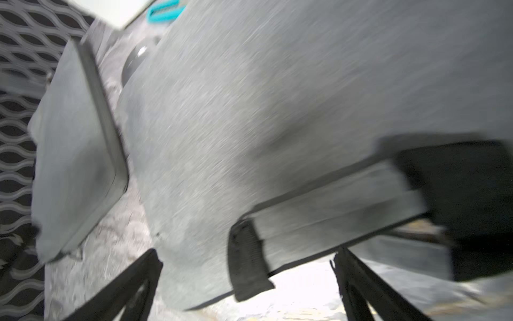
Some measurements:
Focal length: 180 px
How far above or below the gripper's pointing line does the grey fabric at 269,92 sit in the in-hand camera?

6.6 cm up

how far left or right do the fingers have to go to be in line with the grey fabric at 269,92

1.4 cm right

Question for the scene: gripper goes 4 cm ahead in its facing direction — is the grey fabric at 269,92 still beyond it?

yep

